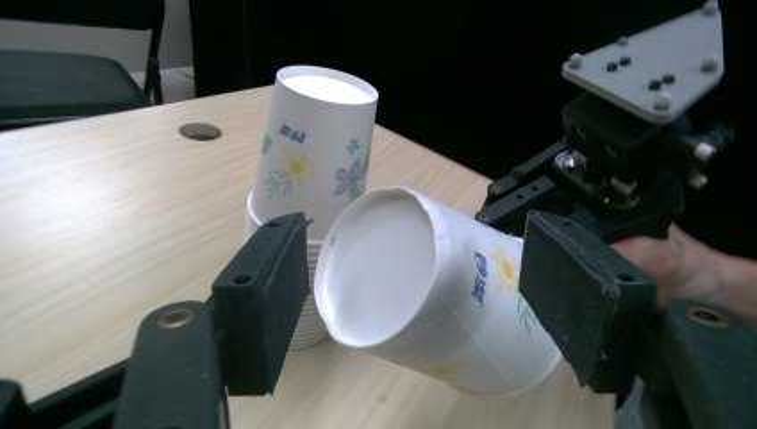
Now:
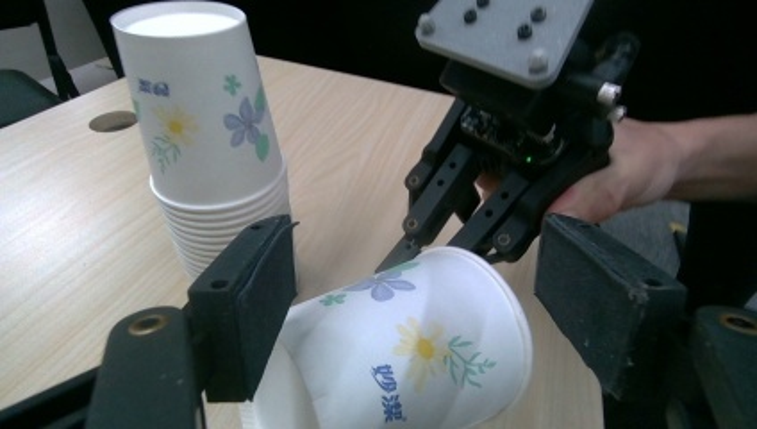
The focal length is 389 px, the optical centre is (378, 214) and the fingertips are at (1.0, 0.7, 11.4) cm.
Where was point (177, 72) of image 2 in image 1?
[316, 127]
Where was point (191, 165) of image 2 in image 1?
[296, 200]
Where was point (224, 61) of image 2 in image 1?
[353, 127]
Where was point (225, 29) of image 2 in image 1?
[363, 103]
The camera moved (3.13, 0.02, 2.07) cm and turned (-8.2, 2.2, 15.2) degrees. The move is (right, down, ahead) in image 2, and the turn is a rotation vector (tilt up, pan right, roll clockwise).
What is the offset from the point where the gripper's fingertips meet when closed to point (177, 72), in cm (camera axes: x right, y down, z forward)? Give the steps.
Same point in image 1: (316, 127)
Lens distortion: small
With the camera's turn undone = (316, 127) rotated by (8.2, -2.2, -15.2) degrees = (269, 89)
Disparity in x = 269 - 177 = 92 px
Pixels from centre = 269 - 378 = -109 px
Depth = (focal length * move right - pixels from centre * move ahead) / disparity = (389 * 3.13 - (-109) * 2.07) / 92 = (1217.57 - (-225.63)) / 92 = 1443.2 / 92 = 15.7 cm
Right of the camera = (x - centre x) * depth / focal length = (177 - 378) * 15.7 / 389 = -8.1 cm
Down from the camera = (y - centre y) * depth / focal length = (72 - 214) * 15.7 / 389 = -5.7 cm
From the fingertips = (right, down, depth) - fingertips = (-8.1, -5.7, 15.7) - (1.0, 0.7, 11.4) = (-9.1, -6.4, 4.3) cm
If I closed now, would that point be between the fingertips? no
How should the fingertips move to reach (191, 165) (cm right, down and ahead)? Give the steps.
Same point in image 1: (296, 200)
Lens distortion: small
With the camera's turn undone = (296, 200) rotated by (8.2, -2.2, -15.2) degrees = (271, 169)
Disparity in x = 271 - 191 = 80 px
Pixels from centre = 271 - 378 = -107 px
Depth = (focal length * move right - pixels from centre * move ahead) / disparity = (389 * 3.13 - (-107) * 2.07) / 80 = (1217.57 - (-221.49)) / 80 = 1439.06 / 80 = 18.0 cm
Right of the camera = (x - centre x) * depth / focal length = (191 - 378) * 18.0 / 389 = -8.7 cm
Down from the camera = (y - centre y) * depth / focal length = (165 - 214) * 18.0 / 389 = -2.3 cm
From the fingertips = (right, down, depth) - fingertips = (-8.7, -2.3, 18.0) - (1.0, 0.7, 11.4) = (-9.7, -3.0, 6.6) cm
If I closed now, would that point be between the fingertips? no
